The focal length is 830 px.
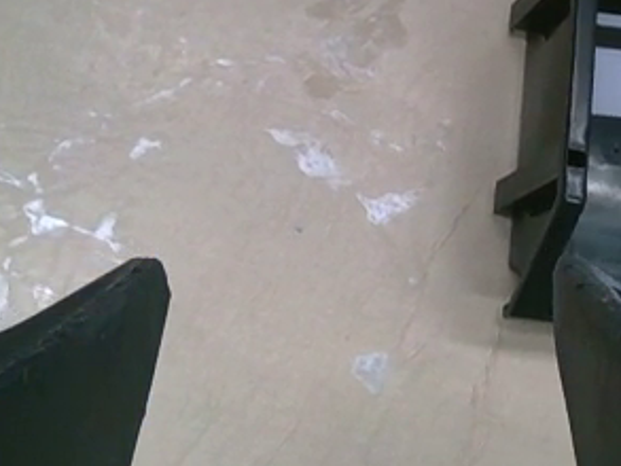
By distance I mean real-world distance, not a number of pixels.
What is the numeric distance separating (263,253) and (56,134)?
99 mm

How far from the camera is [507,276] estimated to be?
1.208 ft

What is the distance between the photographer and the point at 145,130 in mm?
357

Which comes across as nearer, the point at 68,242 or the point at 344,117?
the point at 68,242

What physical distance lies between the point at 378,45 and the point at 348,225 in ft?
0.283

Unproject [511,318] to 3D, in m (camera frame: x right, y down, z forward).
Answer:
(0.090, 0.038, 0.365)

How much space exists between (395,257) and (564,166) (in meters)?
0.094

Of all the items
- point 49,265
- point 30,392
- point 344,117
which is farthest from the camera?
point 344,117

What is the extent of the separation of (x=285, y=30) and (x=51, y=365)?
290 mm

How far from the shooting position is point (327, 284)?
357 mm

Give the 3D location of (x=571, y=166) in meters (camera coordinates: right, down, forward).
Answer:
(0.097, -0.025, 0.299)

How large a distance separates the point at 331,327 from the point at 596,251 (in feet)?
0.423

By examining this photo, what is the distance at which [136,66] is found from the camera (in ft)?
1.184

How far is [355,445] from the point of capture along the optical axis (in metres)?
0.348

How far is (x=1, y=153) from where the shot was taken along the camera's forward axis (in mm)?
348

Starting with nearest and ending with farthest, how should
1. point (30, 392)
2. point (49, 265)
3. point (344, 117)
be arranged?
1. point (30, 392)
2. point (49, 265)
3. point (344, 117)

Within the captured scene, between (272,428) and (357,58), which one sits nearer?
(272,428)

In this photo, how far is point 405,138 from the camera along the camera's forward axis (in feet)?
1.221

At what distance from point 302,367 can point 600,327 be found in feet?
0.802

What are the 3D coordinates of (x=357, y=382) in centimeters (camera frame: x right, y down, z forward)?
(2.0, 6.1, 35.2)

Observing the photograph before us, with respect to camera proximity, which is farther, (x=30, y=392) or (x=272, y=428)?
(x=272, y=428)

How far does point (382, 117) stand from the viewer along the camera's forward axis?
0.372m

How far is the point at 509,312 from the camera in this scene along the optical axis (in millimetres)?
331
